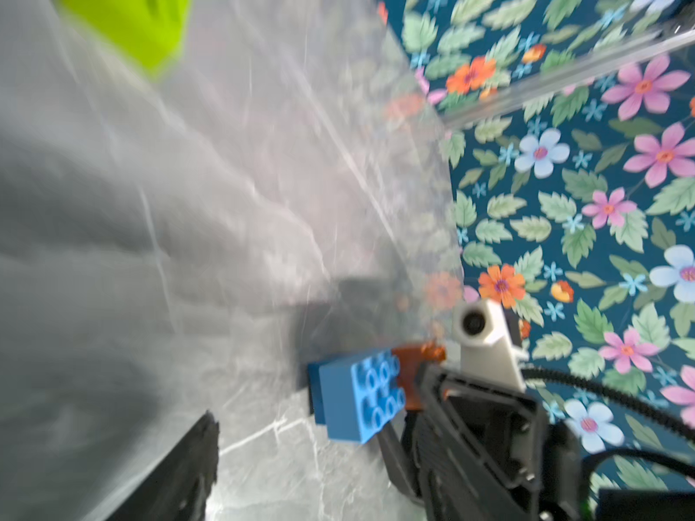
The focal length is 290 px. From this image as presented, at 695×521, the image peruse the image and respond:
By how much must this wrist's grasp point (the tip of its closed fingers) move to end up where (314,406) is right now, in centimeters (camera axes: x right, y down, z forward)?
(-1.2, 2.7, 7.1)

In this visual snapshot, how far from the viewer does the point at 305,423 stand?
15.8cm

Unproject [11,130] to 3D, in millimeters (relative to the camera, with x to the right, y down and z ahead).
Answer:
(-92, -33, 72)

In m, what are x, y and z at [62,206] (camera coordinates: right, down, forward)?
(-0.084, -0.015, 0.079)

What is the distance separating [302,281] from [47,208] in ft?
0.37

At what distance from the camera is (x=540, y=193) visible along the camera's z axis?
646 millimetres

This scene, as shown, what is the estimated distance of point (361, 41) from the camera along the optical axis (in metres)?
0.31

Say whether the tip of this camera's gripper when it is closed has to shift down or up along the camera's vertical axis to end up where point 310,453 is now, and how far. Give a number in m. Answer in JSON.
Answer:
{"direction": "down", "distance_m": 0.049}

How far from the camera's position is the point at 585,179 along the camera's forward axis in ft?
2.01

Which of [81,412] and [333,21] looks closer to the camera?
[81,412]

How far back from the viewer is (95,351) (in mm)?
82

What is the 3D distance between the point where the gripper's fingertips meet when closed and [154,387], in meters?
0.06

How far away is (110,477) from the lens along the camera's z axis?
0.08 meters

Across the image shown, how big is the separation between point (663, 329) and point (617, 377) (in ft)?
0.35

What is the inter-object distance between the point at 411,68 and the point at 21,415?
0.57 meters

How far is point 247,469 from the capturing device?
0.403 ft

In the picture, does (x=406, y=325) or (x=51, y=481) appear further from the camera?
(x=406, y=325)

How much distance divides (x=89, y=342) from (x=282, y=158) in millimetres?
126

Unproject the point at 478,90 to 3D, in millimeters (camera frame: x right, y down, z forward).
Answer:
(267, -328, 628)

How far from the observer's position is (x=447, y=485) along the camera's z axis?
0.318 ft

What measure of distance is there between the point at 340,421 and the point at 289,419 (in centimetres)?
2.7

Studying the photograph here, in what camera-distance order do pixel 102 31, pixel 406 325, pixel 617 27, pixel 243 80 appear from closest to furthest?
1. pixel 102 31
2. pixel 243 80
3. pixel 406 325
4. pixel 617 27

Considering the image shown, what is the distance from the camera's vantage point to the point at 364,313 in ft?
0.77

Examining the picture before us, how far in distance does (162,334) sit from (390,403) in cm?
11.5

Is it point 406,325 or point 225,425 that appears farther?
point 406,325

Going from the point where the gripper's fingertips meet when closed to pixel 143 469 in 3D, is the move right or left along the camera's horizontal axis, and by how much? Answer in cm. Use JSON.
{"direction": "left", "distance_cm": 5.8}

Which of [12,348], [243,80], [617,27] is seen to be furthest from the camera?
[617,27]
